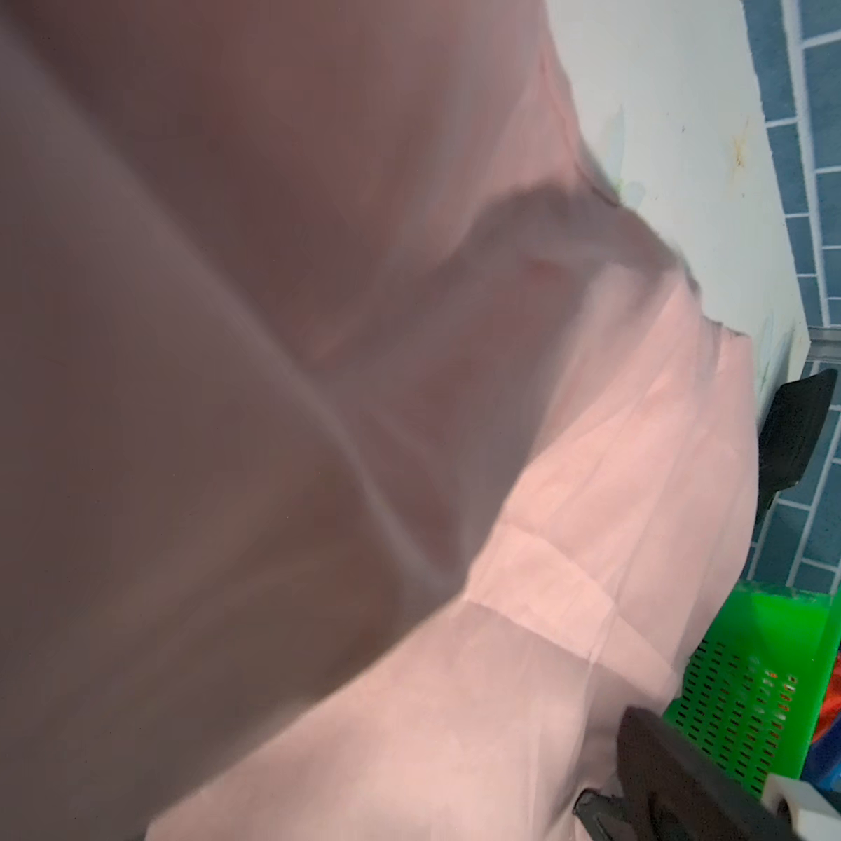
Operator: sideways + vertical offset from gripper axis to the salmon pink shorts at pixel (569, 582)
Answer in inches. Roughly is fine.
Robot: Right 3 in, down 1 in
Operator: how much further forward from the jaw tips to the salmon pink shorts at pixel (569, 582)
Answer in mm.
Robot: 69 mm
